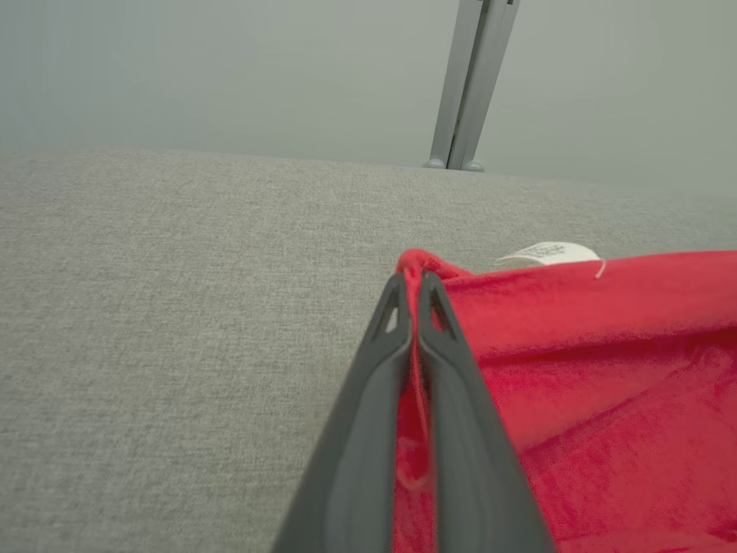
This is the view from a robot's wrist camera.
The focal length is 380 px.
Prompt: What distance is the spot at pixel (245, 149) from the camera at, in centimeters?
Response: The spot at pixel (245, 149) sits about 57 cm away.

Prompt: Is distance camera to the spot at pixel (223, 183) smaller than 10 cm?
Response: no

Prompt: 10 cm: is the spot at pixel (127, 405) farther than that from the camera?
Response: yes

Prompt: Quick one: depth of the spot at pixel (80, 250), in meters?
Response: 0.20 m or so.

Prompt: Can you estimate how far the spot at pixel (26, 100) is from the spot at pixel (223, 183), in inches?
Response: Around 18 in.

